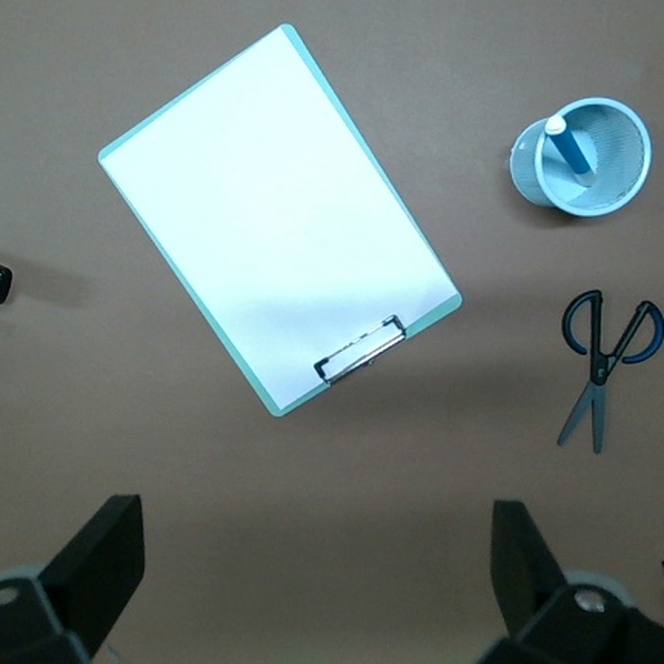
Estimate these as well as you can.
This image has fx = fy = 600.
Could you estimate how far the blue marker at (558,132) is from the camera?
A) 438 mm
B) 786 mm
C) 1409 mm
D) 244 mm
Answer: A)
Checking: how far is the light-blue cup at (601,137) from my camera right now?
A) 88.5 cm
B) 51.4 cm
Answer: B)
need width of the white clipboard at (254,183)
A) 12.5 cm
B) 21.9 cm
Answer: B)
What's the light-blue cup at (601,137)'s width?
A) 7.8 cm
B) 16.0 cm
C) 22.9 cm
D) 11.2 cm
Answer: D)
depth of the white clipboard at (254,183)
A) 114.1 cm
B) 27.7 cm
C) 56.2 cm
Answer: C)
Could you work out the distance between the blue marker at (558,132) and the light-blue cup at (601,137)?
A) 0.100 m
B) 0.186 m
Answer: A)
